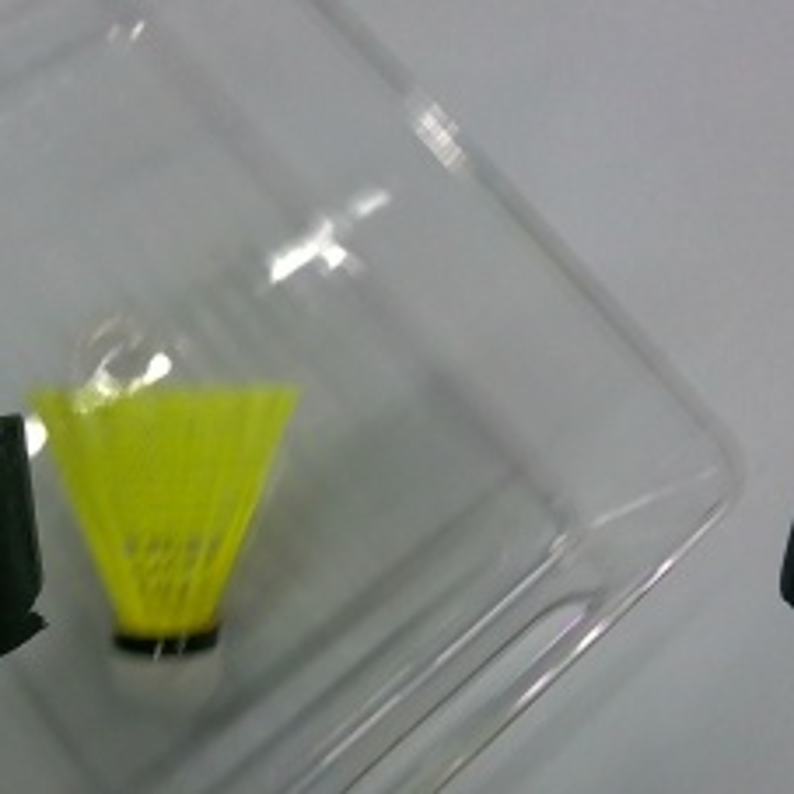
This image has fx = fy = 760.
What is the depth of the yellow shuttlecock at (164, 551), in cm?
20.9
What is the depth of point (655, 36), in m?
0.27
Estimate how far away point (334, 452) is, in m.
0.22
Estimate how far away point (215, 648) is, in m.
0.20
